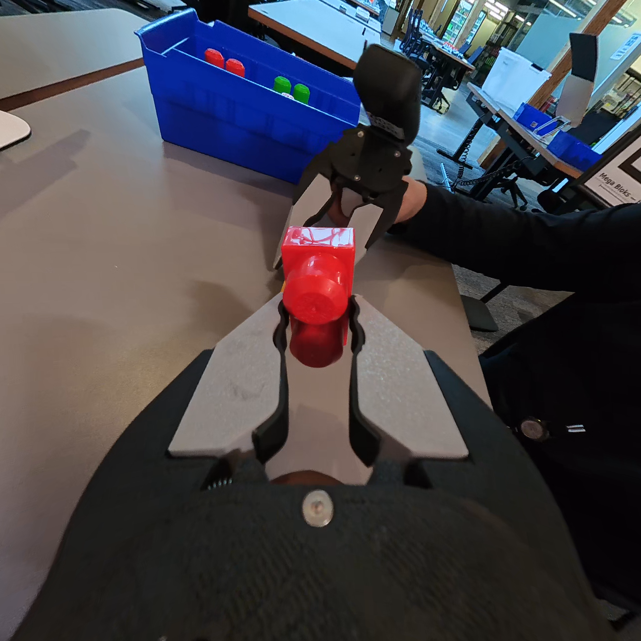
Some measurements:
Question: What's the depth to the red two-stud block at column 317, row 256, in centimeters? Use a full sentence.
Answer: From the viewpoint of this photo, the red two-stud block at column 317, row 256 is 11.1 cm away.

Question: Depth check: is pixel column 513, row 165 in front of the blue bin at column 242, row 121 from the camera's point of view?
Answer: No.

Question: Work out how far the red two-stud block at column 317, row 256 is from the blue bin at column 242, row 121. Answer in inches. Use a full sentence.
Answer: Going straight from the red two-stud block at column 317, row 256 to the blue bin at column 242, row 121 covers 12.9 in.

